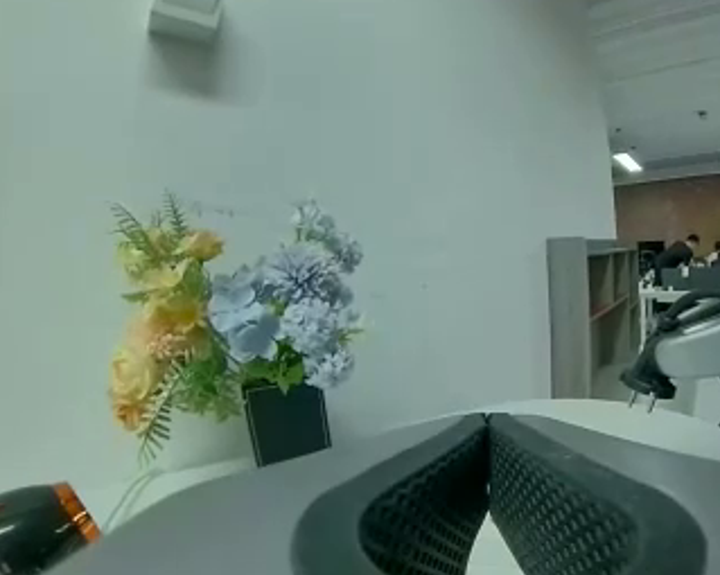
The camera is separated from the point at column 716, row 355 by 11.0 centimetres.
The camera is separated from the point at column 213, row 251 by 35.0 centimetres.
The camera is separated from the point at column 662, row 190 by 330.8 centimetres.
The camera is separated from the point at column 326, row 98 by 53.9 centimetres.
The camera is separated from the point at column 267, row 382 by 39.4 centimetres.
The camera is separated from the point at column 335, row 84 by 54.5 centimetres.
